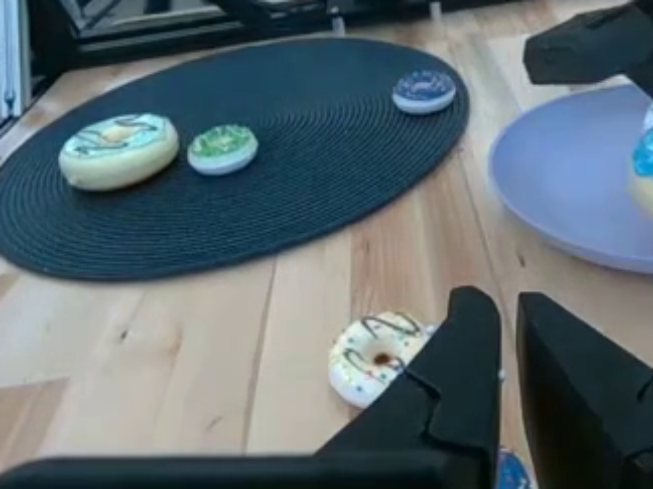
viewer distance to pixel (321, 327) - 13 inches
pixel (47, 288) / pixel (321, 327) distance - 7 inches
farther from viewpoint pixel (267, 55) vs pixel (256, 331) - pixel (267, 55)
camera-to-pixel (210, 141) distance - 20 inches
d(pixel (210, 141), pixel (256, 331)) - 8 inches
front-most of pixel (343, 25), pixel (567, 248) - pixel (567, 248)
